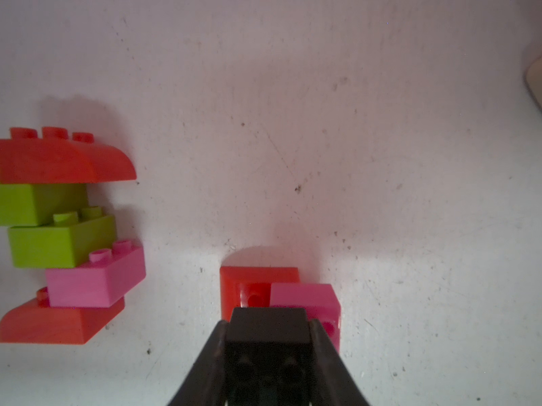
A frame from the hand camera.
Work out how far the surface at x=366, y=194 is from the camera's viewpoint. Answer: Around 5.3 in
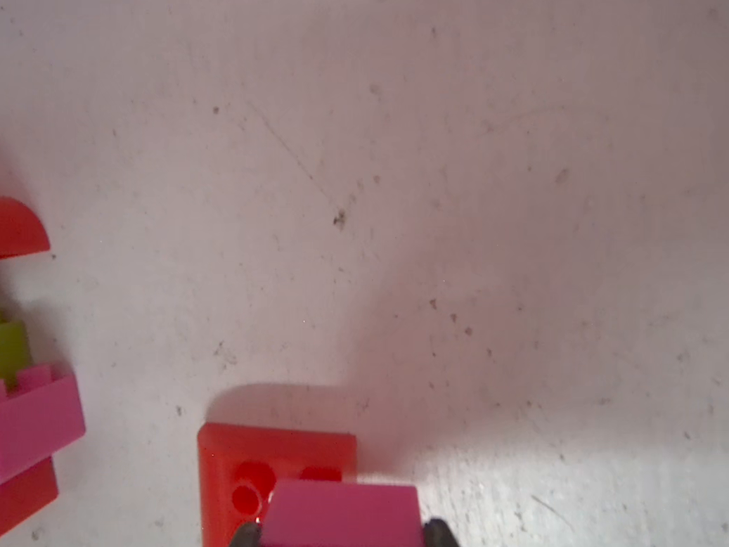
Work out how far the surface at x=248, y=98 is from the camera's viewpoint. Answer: Around 5.4 in
